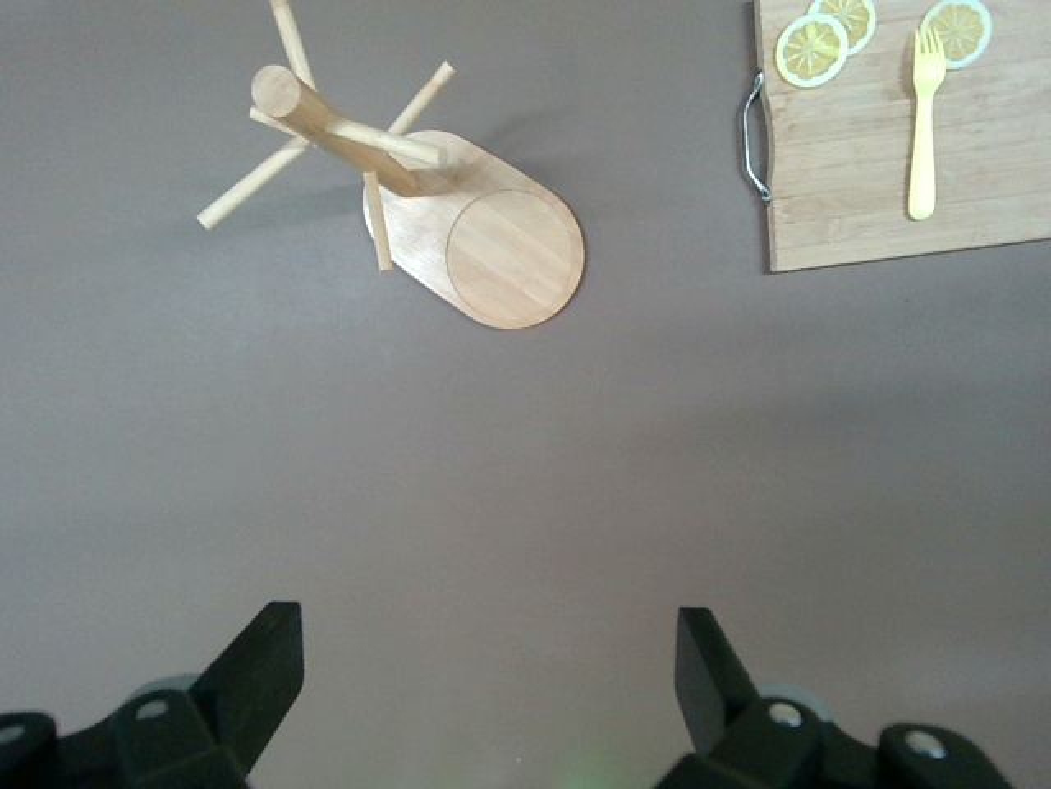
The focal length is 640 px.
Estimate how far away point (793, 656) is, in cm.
66.2
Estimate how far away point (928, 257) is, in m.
0.59
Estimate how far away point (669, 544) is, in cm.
64.6
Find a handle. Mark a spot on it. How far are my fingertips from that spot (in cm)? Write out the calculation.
Where the fingertips would meet: at (490, 642), depth ≈ 16.4 cm
Handle: at (922, 179), depth ≈ 56.1 cm
Forward = object depth - fingertip depth = 56.1 - 16.4 = 39.7 cm
Right of the fingertips ≈ 35.8 cm
Down from the fingertips ≈ -25.9 cm
Distance = √(forward² + right² + down²) = √(39.7² + 35.8² + (-25.9)²) = 59.4 cm
